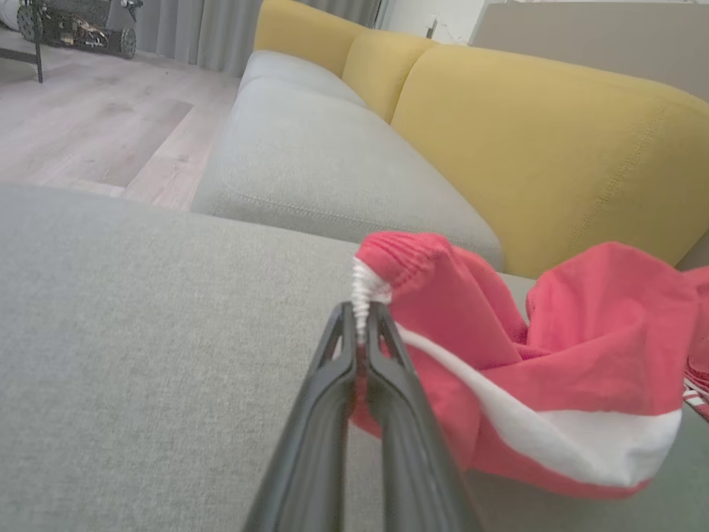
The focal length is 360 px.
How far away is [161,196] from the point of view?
43.24 inches

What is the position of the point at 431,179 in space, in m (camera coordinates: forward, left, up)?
(0.825, -0.175, 0.196)

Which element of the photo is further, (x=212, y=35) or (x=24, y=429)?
(x=212, y=35)

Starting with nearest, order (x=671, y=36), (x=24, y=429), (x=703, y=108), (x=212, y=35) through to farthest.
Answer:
(x=24, y=429) → (x=703, y=108) → (x=671, y=36) → (x=212, y=35)

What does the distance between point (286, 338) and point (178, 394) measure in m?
0.076

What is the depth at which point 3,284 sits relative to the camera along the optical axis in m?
0.221

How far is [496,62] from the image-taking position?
950mm

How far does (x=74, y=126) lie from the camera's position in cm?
133.5

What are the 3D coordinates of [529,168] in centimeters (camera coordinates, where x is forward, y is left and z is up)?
(73.1, -35.4, 19.6)

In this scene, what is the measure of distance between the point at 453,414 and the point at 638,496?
214mm

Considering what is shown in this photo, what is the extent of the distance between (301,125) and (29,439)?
0.783 metres

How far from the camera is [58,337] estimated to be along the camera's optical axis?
0.649 feet

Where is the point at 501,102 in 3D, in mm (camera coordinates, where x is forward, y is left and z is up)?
(864, -348, 388)

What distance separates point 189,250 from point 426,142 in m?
1.027

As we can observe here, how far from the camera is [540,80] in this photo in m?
0.776

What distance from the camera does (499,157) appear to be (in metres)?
0.825

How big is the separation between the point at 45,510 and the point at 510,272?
74.8cm

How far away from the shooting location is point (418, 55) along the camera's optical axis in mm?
1443

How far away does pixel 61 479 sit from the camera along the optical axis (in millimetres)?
142

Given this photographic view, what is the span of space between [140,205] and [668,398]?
450 millimetres

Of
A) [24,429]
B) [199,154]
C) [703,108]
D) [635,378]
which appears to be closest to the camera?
[24,429]

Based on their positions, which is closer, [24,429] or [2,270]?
[24,429]

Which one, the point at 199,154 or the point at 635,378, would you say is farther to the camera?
the point at 199,154
